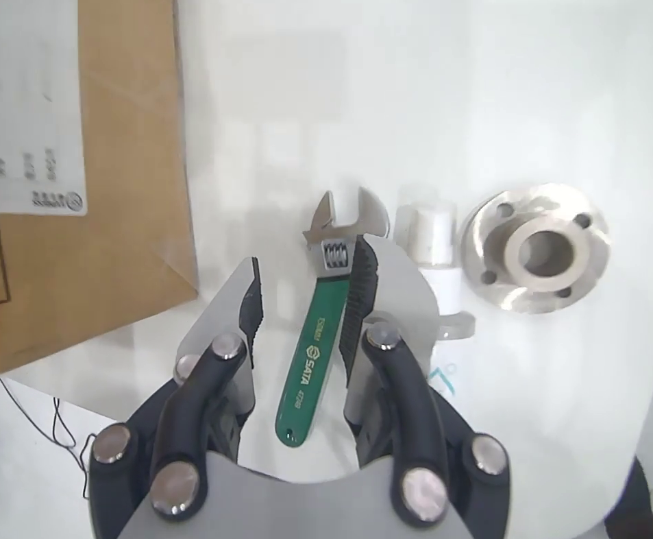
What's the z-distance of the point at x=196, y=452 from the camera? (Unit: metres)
About 0.062 m
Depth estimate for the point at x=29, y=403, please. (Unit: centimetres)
About 126.2 cm
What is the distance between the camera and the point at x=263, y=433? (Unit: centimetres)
About 20.6 cm
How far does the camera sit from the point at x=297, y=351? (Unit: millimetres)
About 180 mm
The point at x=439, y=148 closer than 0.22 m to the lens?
Yes
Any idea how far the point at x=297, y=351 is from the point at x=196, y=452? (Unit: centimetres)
About 11.9 cm
